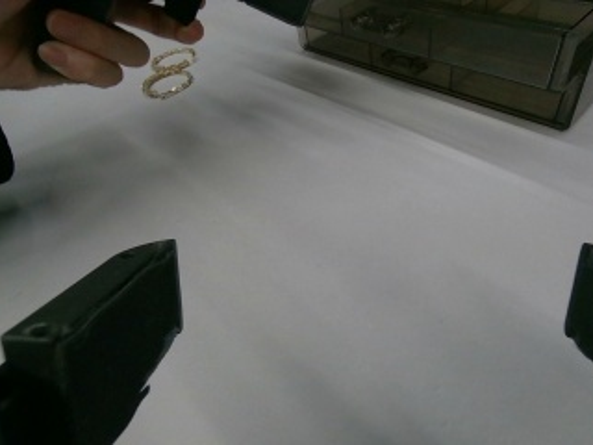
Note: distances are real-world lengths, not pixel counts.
> So how far is the spot at pixel (371, 47) from the spot at pixel (347, 329)?
224 millimeters
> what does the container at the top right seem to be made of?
see-through tinted plastic
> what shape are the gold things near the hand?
they're round, like rings or hoops.
> If you stretched a string from the spot at pixel (278, 312) straight to the box at (484, 47), how long would it be?
197 millimeters
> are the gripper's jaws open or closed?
they're open, with a wide gap between them.
